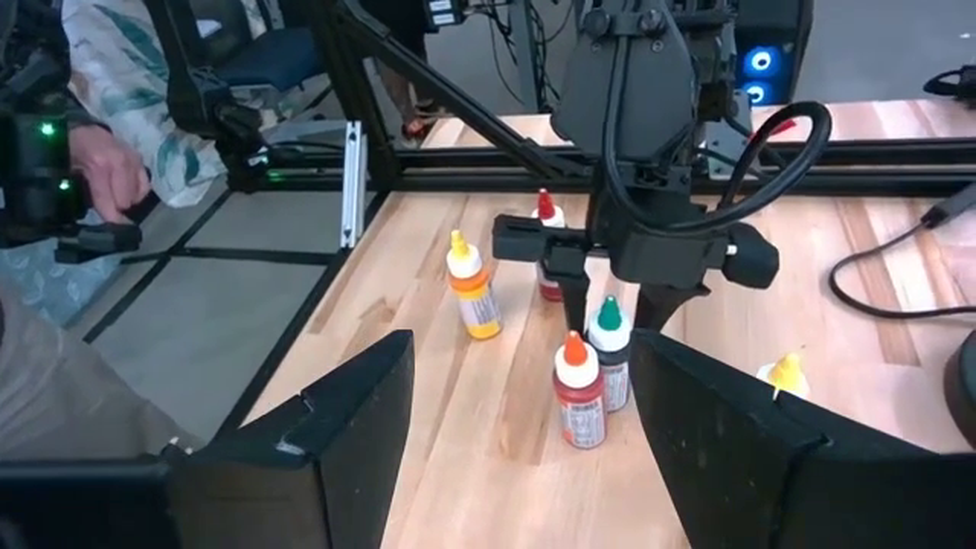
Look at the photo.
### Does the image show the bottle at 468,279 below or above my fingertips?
The bottle at 468,279 appears above the fingertips in the image.

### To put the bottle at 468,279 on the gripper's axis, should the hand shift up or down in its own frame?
To aim directly at the bottle at 468,279, the end effector must shift, in its own frame, down.

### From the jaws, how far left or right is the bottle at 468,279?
The side-to-side move that centers the gripper on the bottle at 468,279 is 2.5 cm left.

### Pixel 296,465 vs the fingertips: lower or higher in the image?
Pixel 296,465 is lower in the image.

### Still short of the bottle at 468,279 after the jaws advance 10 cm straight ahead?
Yes

